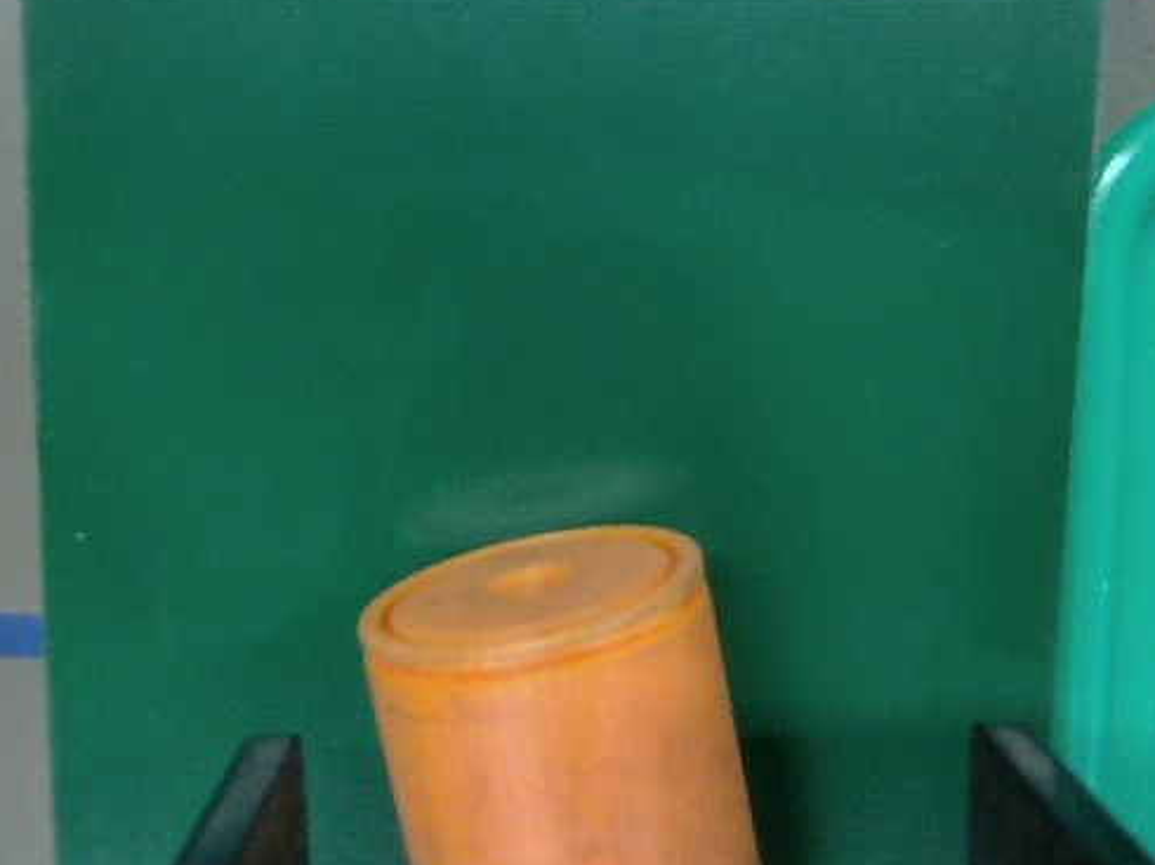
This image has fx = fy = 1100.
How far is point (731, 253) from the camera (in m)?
0.158
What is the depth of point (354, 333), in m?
0.162
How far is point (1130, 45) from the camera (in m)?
0.217
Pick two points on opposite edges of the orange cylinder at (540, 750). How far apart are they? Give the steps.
Actual size ≈ 4.5 cm
Opposite edges: (391, 779), (732, 715)
Size in the image = √((732 − 391)² + (779 − 715)²) = 347 px
